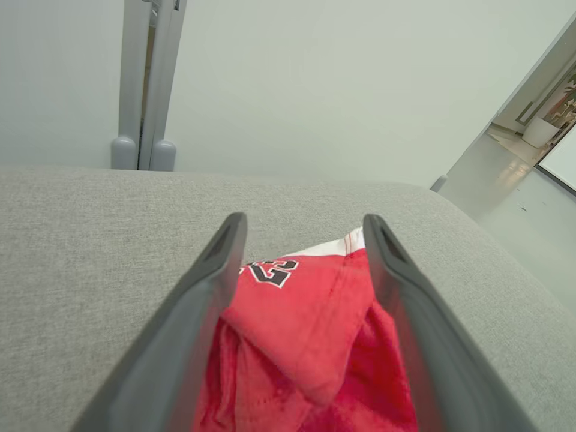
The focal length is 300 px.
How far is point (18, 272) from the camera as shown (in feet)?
0.567

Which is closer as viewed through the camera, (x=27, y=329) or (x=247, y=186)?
(x=27, y=329)

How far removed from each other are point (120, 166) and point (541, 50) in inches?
44.97

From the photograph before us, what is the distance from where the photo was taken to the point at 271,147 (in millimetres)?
677

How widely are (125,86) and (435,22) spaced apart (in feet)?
2.087

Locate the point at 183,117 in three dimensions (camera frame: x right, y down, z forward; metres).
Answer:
(-0.195, -0.185, 0.546)

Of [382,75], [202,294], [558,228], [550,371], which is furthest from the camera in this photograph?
[558,228]

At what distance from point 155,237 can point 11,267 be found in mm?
85

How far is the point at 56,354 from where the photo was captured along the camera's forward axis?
5.89 inches

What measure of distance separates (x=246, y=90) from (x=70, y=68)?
0.278m

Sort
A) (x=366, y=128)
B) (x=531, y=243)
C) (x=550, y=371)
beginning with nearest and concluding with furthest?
1. (x=550, y=371)
2. (x=366, y=128)
3. (x=531, y=243)

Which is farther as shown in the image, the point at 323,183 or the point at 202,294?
the point at 323,183

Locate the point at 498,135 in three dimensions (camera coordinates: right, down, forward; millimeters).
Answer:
(2851, -1083, 3806)

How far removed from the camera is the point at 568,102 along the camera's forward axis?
3.300 meters

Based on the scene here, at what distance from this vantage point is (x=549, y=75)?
343.0cm

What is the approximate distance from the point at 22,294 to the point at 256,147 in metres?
0.541

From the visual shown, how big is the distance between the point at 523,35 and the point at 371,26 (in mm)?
506

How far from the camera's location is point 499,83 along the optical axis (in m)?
0.832

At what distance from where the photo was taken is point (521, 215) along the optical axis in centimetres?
186.3

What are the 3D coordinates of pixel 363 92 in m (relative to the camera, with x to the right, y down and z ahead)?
(0.176, -0.287, 0.665)

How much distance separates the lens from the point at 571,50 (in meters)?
3.195

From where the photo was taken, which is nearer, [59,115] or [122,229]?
[122,229]

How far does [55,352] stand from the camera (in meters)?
0.150
